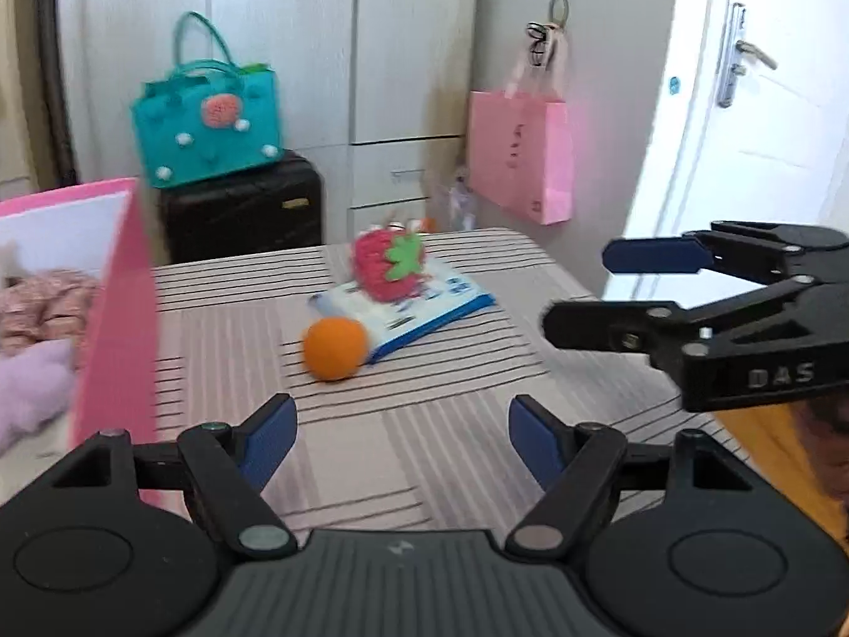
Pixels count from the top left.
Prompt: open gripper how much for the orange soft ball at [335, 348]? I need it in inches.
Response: 1.7 in.

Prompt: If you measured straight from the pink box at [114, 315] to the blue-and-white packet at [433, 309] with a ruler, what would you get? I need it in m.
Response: 0.227 m.

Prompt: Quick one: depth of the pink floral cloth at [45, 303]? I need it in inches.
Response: 10.7 in.

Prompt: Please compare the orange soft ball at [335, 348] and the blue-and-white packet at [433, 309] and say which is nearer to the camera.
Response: The orange soft ball.

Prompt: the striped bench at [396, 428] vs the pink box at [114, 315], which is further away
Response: The striped bench.

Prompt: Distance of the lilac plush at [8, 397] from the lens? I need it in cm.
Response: 18.6 cm.

